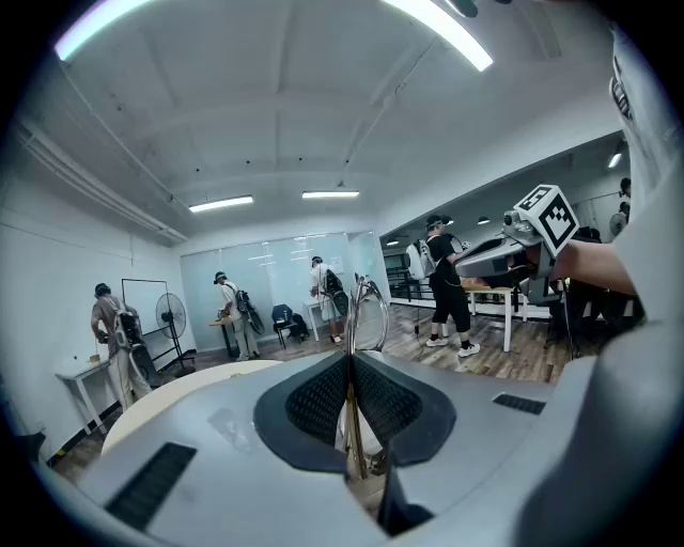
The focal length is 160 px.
Operator: How far away does the spot at pixel (418, 138) sit from the point where this was shot, in m? Use a full sentence.
Robot: The image puts the spot at pixel (418, 138) at a depth of 2.58 m.
Operator: How far away does the spot at pixel (463, 197) sit from the point where this was shot, in m? Use a full sentence.
Robot: The image puts the spot at pixel (463, 197) at a depth of 2.28 m.
Operator: How far away does the spot at pixel (350, 245) sit from the point where this was shot, in m? Use a full sentence.
Robot: The image puts the spot at pixel (350, 245) at a depth of 4.54 m.
